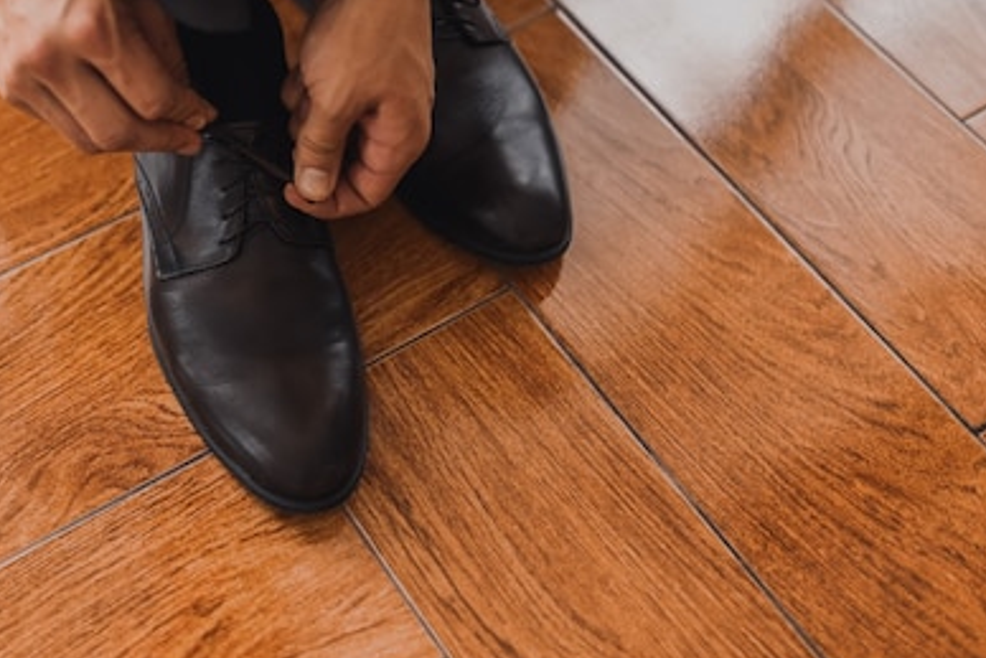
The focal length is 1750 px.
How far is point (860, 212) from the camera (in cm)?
113.0
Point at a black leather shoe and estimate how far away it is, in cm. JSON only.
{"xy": [471, 113], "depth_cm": 111.2}
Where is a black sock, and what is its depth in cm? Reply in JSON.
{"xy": [240, 67], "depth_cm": 97.5}
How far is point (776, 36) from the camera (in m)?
1.211
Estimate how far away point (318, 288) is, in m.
1.056
